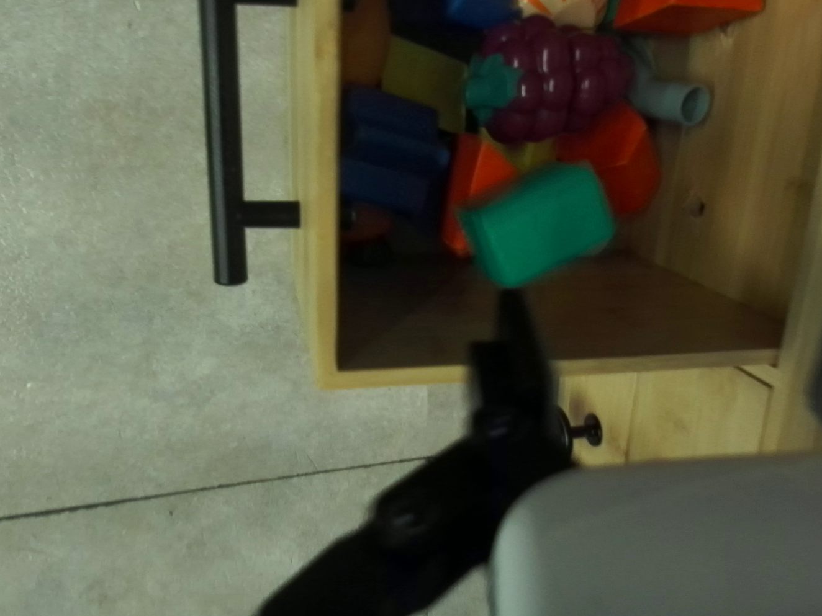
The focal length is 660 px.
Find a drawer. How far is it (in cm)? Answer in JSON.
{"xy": [315, 193], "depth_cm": 18.3}
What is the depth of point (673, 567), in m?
0.069
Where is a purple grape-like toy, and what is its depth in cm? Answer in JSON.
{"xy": [562, 80], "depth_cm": 25.9}
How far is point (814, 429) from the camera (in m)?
0.210
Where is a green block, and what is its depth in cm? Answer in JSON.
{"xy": [540, 227], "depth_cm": 24.7}
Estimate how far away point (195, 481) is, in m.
0.355
